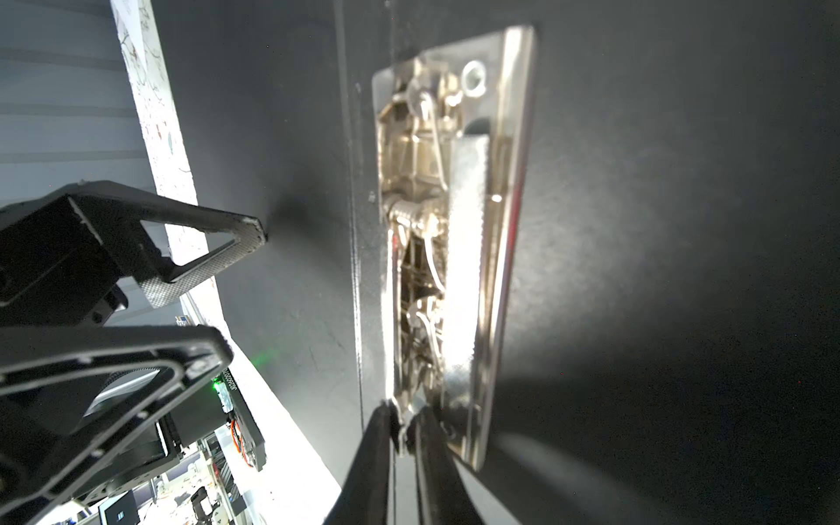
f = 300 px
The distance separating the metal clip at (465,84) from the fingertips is 9.1 cm.
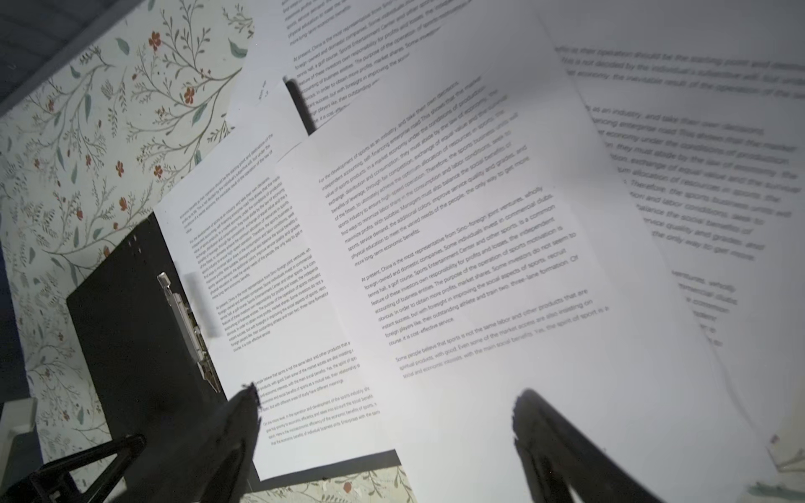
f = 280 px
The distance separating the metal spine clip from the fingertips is 31.4 cm.
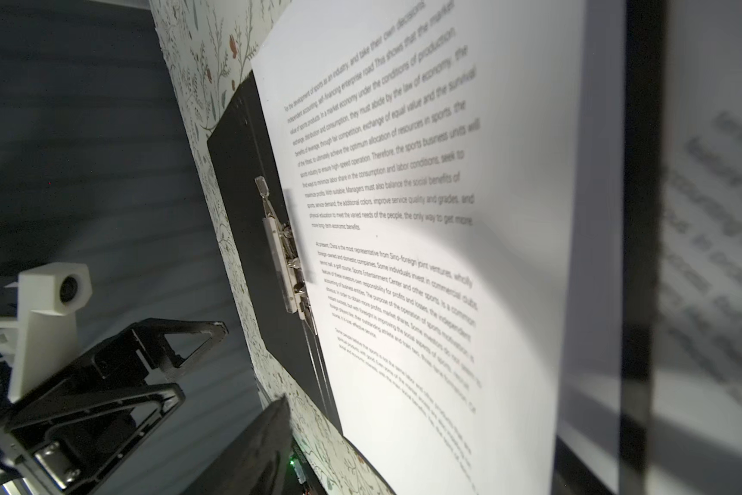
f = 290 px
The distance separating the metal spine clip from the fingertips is 18.2 cm.
